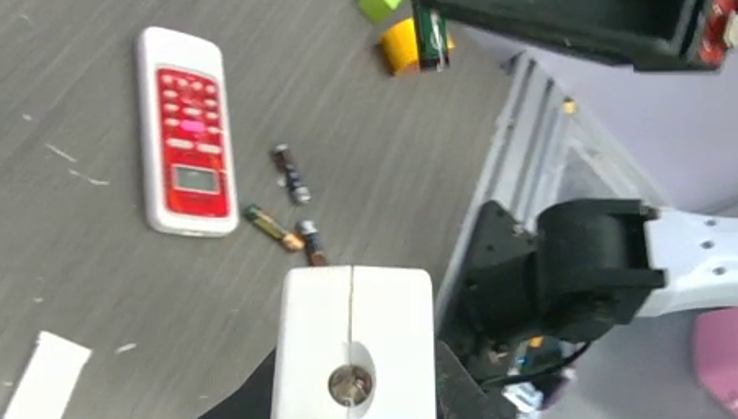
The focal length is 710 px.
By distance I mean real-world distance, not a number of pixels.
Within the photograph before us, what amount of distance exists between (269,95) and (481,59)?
0.895 ft

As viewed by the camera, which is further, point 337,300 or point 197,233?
point 197,233

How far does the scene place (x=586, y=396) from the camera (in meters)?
0.61

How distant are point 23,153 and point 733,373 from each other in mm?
693

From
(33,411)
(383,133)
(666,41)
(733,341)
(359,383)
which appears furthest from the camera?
(733,341)

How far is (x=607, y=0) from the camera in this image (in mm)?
222

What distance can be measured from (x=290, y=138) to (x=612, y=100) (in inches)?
16.10

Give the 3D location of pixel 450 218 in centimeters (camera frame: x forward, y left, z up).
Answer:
(58.6, -6.8, -0.8)

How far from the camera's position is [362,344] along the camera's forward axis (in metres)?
0.09

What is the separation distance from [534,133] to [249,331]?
398 millimetres

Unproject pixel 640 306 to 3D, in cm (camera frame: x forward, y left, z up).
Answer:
(44.9, -17.5, -6.3)

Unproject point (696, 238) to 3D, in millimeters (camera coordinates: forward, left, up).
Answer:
(448, -209, -19)

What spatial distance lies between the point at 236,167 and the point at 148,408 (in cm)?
16.8

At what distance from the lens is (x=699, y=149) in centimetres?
75.7

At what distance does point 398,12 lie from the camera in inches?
24.91

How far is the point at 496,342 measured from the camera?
0.53 m

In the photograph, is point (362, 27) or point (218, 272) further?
point (362, 27)

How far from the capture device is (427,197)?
0.58 meters

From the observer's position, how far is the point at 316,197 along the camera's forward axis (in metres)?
0.50

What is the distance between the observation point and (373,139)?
56.2 centimetres

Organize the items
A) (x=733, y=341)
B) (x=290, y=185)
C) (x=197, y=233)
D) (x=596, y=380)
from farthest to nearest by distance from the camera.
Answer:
(x=733, y=341) → (x=596, y=380) → (x=290, y=185) → (x=197, y=233)

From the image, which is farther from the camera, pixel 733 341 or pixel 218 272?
pixel 733 341

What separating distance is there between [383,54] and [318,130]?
4.65 inches
